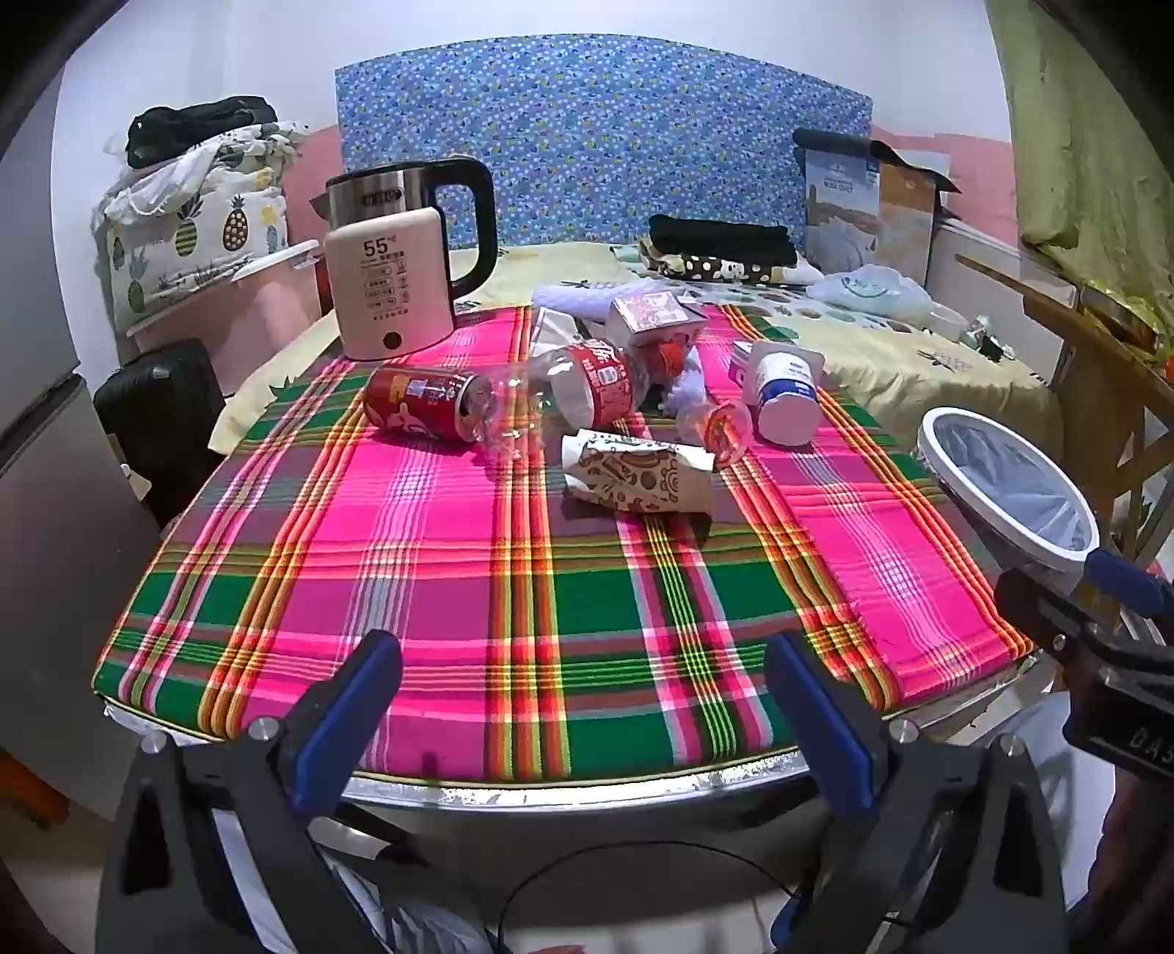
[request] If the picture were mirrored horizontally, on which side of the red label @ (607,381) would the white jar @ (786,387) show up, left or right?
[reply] Left
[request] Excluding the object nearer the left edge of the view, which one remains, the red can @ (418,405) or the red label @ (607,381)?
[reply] The red label
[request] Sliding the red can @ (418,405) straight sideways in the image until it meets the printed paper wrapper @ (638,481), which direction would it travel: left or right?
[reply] Right
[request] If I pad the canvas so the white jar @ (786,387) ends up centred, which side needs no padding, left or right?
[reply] Left
